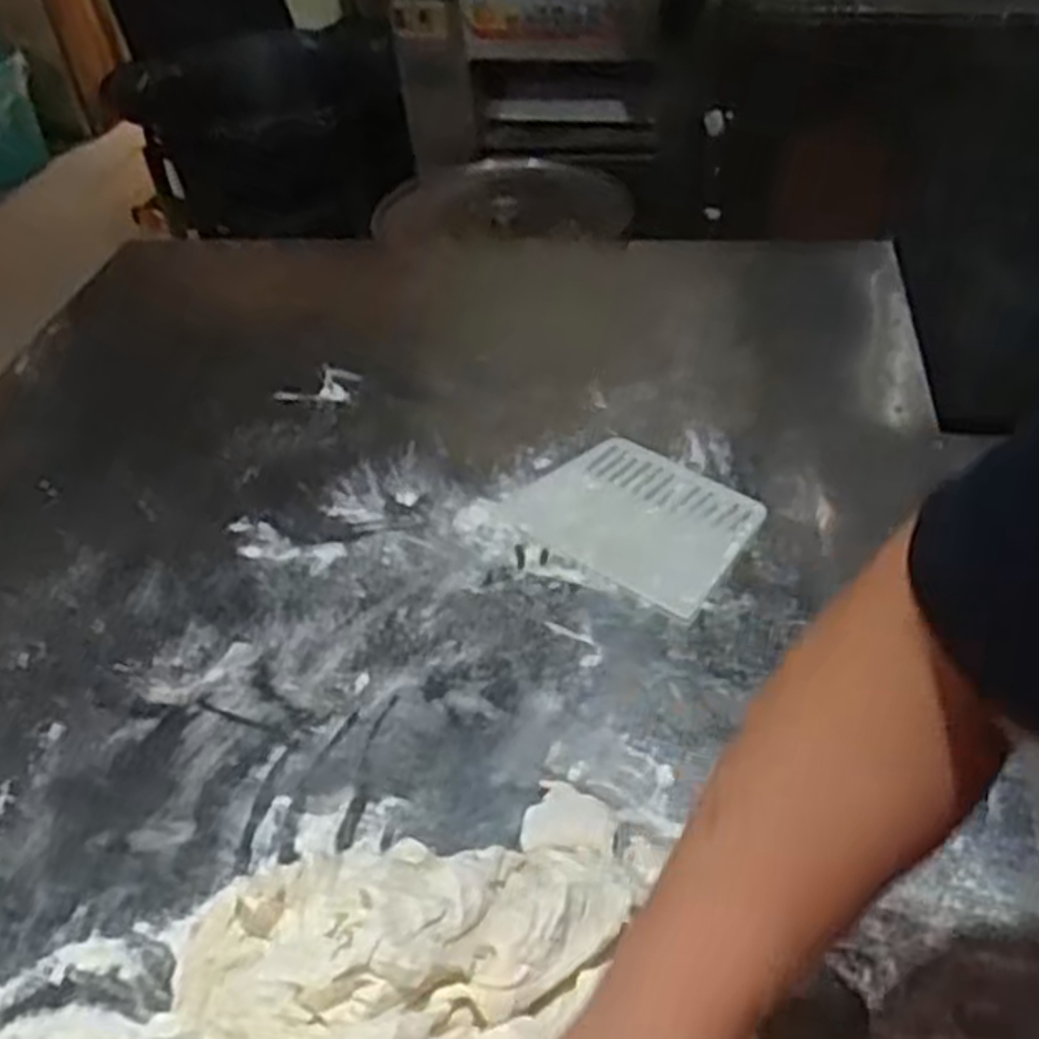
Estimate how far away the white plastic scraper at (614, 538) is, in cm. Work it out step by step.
Edges: (528, 483), (719, 583)
Physical size ~ 14.7 cm
Apparent size = sqrt((719 - 528)**2 + (583 - 483)**2) = 216 px
Focal length ~ 1060 px
Distance = focal length * physical size / apparent size = 1060 * 14.7 / 216 = 72.1 cm
